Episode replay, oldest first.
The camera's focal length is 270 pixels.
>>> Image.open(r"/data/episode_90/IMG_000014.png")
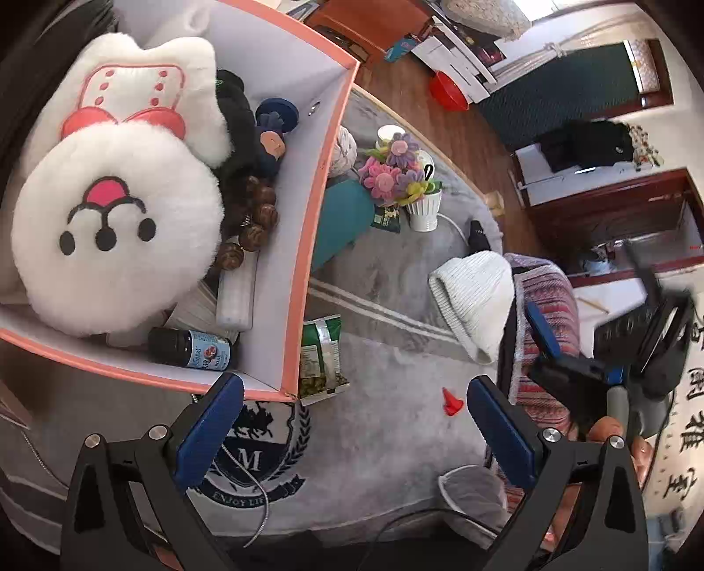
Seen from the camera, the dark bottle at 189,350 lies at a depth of fifteen centimetres.
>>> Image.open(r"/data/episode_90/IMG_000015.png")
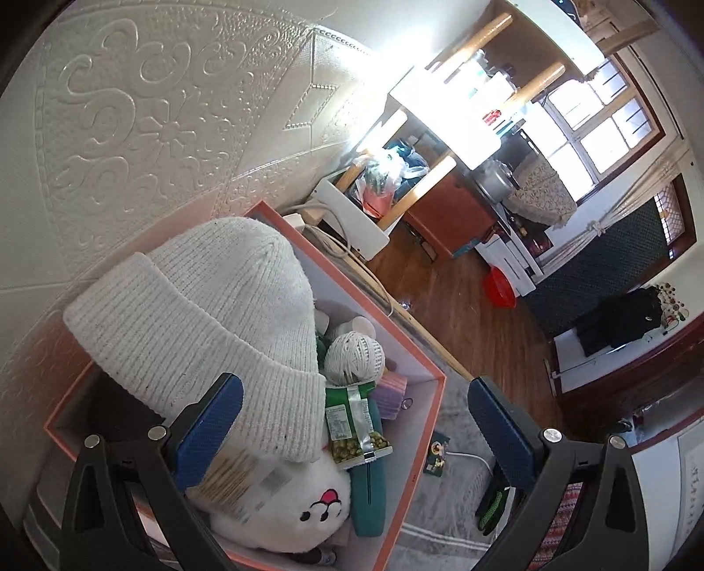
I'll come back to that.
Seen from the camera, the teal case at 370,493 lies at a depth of twenty-one centimetres.
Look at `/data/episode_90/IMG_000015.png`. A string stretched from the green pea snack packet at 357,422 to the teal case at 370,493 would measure eight centimetres.
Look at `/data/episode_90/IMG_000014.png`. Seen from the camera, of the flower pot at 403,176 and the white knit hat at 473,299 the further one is the white knit hat.
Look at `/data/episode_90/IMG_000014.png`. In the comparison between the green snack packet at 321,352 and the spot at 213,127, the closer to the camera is the spot at 213,127.
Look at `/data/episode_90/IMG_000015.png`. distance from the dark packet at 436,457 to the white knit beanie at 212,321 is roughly forty-four centimetres
